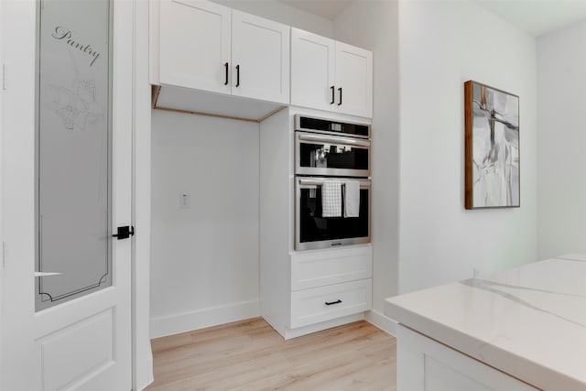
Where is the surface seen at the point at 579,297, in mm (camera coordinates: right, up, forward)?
(757, -269, 789)

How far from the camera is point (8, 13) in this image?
116 cm

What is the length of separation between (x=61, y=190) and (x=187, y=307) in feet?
4.65

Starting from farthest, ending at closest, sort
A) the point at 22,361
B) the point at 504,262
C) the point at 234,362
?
1. the point at 504,262
2. the point at 234,362
3. the point at 22,361

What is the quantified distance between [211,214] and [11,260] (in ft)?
4.62

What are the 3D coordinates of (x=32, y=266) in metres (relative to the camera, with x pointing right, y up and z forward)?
(-1.09, -0.30, 1.25)

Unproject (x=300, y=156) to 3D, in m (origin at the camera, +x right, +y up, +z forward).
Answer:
(0.06, 0.30, 2.24)

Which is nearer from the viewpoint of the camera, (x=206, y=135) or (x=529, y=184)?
(x=206, y=135)

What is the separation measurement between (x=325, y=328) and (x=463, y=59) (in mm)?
2738

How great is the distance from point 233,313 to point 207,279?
389 mm

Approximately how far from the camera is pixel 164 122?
2.31 m

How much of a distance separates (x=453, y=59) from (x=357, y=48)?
956mm

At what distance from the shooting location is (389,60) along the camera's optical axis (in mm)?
2426

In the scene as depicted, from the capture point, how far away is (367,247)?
8.41 ft

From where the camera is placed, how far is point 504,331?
587 millimetres

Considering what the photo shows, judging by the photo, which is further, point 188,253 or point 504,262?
point 504,262

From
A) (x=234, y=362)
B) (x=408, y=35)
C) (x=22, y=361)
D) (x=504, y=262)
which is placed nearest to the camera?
(x=22, y=361)

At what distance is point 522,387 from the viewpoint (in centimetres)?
50

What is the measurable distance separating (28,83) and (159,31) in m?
0.80

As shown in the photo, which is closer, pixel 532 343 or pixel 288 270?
pixel 532 343

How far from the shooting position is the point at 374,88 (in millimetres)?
2564

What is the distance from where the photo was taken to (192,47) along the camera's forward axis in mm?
1868

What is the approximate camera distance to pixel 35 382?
1259 millimetres
